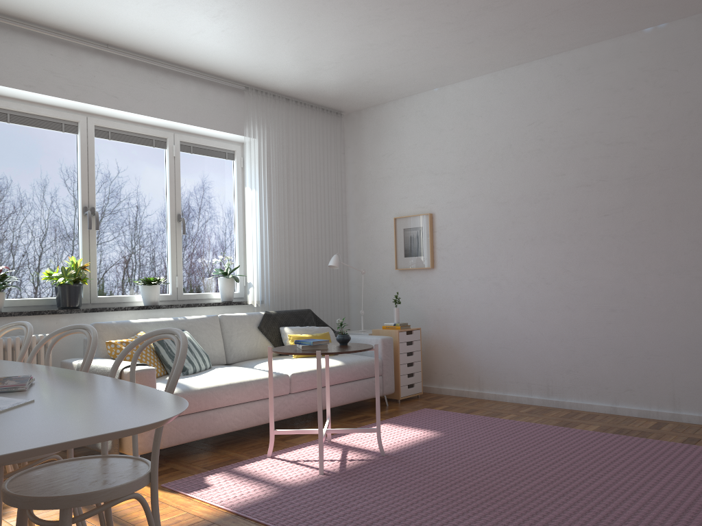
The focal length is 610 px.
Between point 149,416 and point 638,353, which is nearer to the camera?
point 149,416

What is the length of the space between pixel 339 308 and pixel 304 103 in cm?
210

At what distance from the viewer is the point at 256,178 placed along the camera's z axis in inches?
218

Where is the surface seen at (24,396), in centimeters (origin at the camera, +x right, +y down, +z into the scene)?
(-86, 33, 161)

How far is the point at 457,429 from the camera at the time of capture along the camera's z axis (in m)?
4.31

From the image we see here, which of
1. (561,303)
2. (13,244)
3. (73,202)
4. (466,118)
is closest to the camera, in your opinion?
(13,244)

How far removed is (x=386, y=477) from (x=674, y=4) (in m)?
3.67

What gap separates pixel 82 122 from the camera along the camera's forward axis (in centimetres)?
468

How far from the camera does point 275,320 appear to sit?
208 inches

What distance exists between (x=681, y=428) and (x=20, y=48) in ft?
17.2

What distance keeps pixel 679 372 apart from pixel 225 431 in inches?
127

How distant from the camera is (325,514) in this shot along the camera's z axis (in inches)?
108

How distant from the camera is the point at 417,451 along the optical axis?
148 inches

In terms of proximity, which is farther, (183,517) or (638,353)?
(638,353)

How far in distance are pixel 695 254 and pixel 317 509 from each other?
325cm

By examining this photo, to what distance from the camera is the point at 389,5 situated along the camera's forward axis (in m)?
4.05

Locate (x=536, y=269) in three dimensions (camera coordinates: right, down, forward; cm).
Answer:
(156, -3, 512)

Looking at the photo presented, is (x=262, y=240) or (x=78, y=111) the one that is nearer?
(x=78, y=111)

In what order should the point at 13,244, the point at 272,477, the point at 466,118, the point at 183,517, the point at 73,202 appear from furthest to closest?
the point at 466,118, the point at 73,202, the point at 13,244, the point at 272,477, the point at 183,517

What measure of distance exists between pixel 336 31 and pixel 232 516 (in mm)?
3346

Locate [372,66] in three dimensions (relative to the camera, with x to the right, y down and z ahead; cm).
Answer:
(18, -176, 515)

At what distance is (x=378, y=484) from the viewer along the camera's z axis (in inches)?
124

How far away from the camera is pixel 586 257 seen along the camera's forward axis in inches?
191
